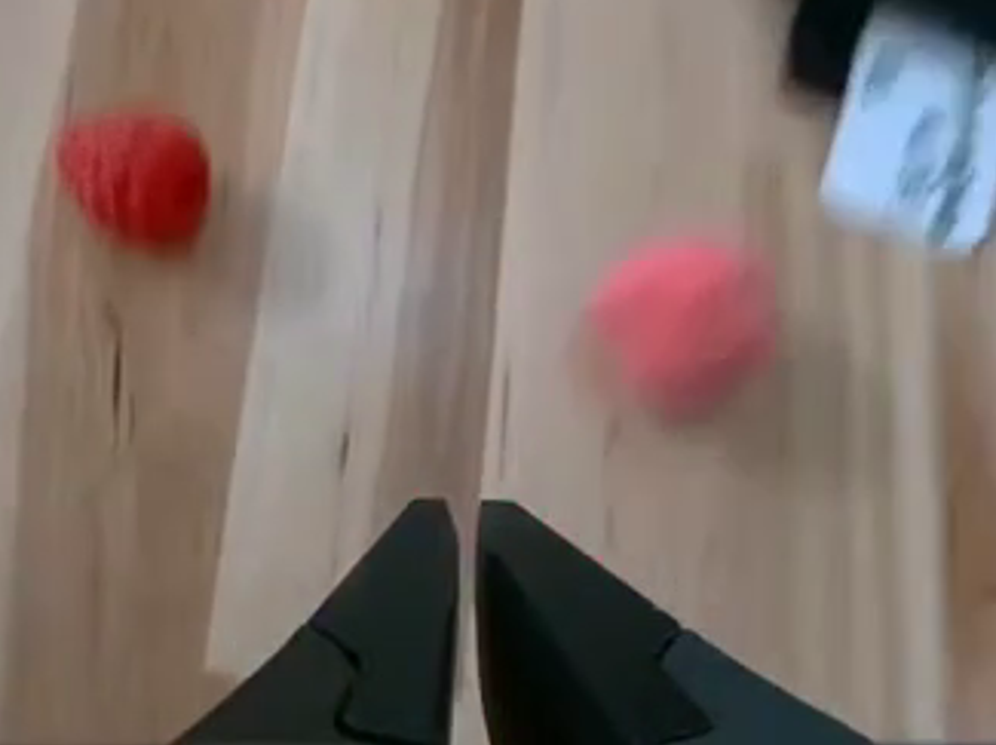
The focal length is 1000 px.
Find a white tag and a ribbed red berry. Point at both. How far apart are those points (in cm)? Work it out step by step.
White tag: at (933, 127), depth: about 20.5 cm
Ribbed red berry: at (133, 176), depth: about 16.9 cm
Gap in the image plane: about 15.8 cm
Depth gap = 20.5 - 16.9 = 3.6 cm
Straight-line distance = sqrt(gap in the image plane^2 + depth gap^2) = sqrt(15.8^2 + 3.6^2) = 16.2 cm
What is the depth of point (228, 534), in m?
0.17
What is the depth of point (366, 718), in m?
0.06
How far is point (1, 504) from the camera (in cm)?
17.2
